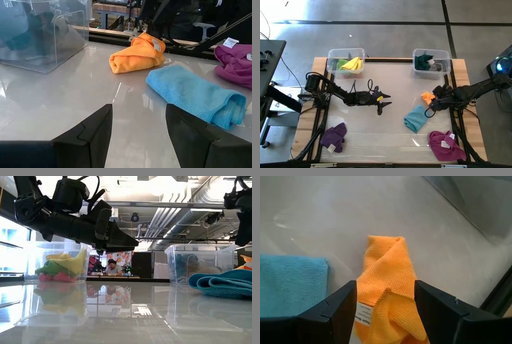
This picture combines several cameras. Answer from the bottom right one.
In the direction the fingers point, how far is the orange towel near <387, 288> ahead of the jaws? (Unit: metres) Leave out the unit.
0.050

Looking at the wrist camera feed, what's the up/down separation between the orange towel near <387, 288> and the gripper's pointing line? (Unit: metres)
0.030 down

